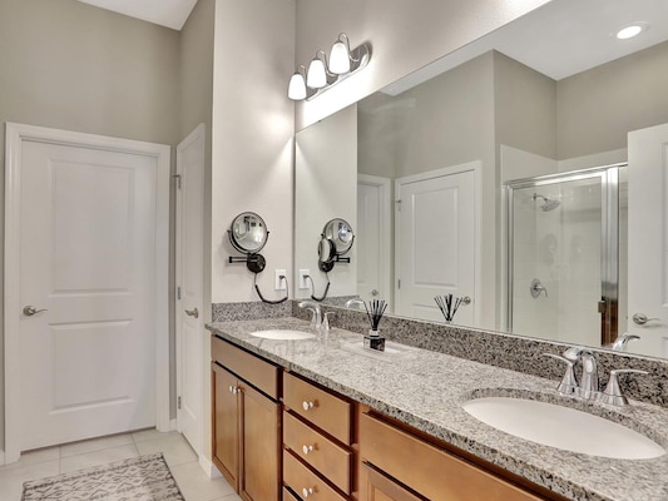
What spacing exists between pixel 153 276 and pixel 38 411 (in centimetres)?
110

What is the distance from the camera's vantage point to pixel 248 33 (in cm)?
239

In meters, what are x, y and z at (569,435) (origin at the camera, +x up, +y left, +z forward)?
(-0.46, -0.59, 1.05)

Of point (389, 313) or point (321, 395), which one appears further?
point (389, 313)

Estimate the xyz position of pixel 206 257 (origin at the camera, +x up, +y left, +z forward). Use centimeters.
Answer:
(-4, 75, 230)

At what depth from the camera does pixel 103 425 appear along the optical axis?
2685 mm

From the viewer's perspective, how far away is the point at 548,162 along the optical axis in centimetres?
136

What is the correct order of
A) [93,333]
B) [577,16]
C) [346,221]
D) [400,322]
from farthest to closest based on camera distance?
[93,333], [346,221], [400,322], [577,16]

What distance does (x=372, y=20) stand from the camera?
6.59 feet

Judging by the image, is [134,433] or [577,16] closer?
[577,16]

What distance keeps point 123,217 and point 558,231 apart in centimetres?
263

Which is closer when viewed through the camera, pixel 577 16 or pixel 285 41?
pixel 577 16

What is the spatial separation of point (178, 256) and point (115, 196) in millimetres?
600

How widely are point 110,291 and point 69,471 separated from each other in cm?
111

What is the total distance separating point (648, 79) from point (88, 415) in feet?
10.9

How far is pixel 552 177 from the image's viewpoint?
4.44 feet

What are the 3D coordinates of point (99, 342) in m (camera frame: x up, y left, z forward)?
(-0.63, 1.61, 2.68)

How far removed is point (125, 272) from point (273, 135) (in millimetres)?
1429

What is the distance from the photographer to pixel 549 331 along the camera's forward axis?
1.31 metres

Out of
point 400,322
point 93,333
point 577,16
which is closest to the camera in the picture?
point 577,16

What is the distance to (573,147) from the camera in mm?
1295

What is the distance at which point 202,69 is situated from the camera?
2.44m

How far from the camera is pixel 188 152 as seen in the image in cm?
267
